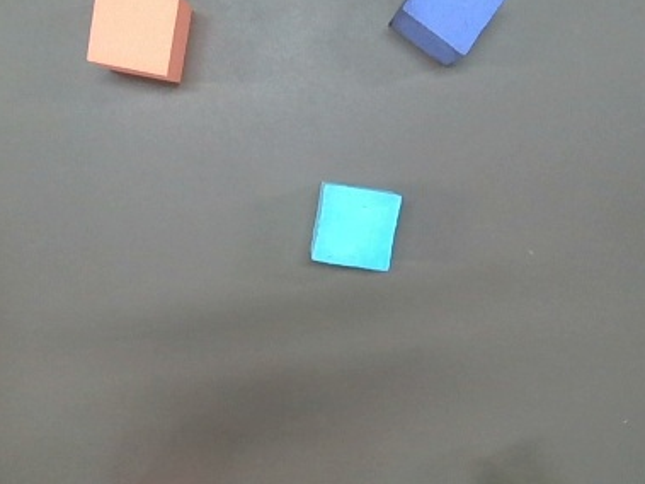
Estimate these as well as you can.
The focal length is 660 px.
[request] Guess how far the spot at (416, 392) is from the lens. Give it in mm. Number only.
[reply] 594
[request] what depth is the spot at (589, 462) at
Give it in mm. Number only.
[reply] 613
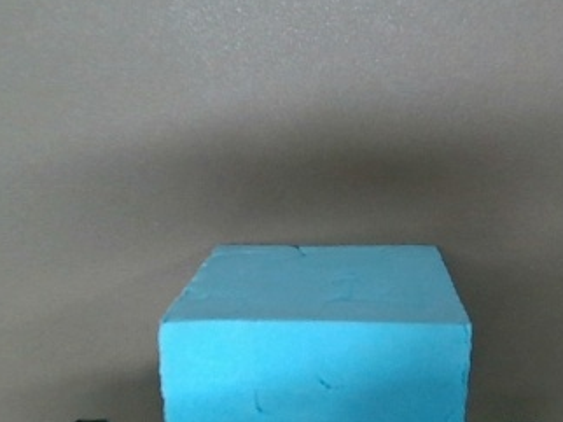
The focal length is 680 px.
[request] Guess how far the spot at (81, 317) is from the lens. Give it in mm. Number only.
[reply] 197
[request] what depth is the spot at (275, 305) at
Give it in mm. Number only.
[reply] 138
